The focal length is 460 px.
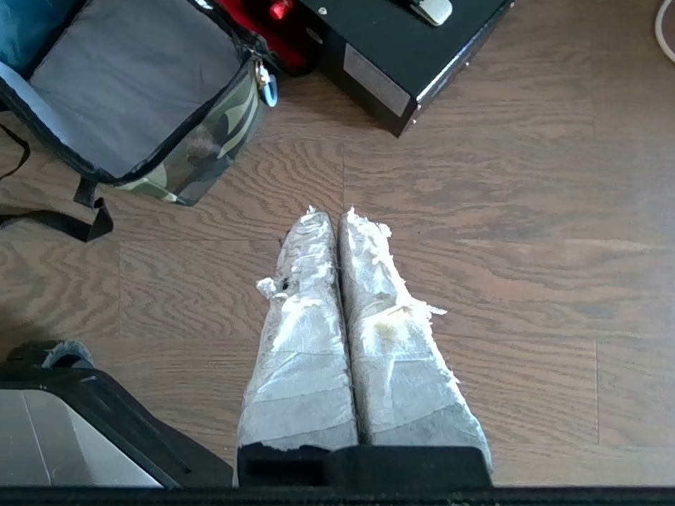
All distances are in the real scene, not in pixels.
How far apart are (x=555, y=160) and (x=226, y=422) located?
0.532 metres

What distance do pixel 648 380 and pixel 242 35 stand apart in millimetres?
624

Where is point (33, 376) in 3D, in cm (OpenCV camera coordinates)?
(-24.8, 10.1, 34.8)

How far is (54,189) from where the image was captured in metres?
0.581

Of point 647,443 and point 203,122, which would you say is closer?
point 203,122

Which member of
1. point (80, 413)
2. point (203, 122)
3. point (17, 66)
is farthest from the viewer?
point (17, 66)

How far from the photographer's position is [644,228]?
601 mm

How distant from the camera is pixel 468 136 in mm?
600

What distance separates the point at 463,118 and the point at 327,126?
17.3cm

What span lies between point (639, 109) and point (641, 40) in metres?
0.088

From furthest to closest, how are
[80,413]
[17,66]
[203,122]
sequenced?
[17,66]
[203,122]
[80,413]

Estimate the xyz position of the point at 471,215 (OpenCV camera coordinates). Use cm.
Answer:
(16.6, -4.6, 59.4)

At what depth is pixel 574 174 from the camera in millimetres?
601

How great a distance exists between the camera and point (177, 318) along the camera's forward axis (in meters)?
0.577

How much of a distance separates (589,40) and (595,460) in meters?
0.524

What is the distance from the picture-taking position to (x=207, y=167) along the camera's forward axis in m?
0.522

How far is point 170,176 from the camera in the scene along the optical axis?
0.467 meters

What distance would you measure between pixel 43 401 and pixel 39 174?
0.381m

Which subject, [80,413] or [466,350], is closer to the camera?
[80,413]

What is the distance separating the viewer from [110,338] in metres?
0.573

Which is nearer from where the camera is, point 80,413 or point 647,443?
point 80,413

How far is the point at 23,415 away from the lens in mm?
328

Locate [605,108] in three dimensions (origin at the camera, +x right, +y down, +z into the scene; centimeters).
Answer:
(33.4, -18.1, 60.6)
